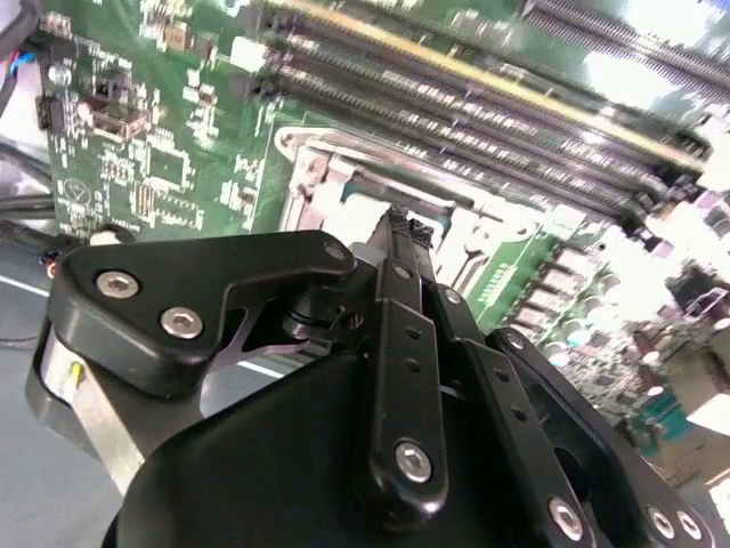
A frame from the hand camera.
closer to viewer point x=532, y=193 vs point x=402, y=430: point x=402, y=430
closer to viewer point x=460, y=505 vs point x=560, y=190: point x=460, y=505
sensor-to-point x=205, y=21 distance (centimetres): 14.8
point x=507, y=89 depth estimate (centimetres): 14.4
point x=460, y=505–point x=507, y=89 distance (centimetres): 12.4
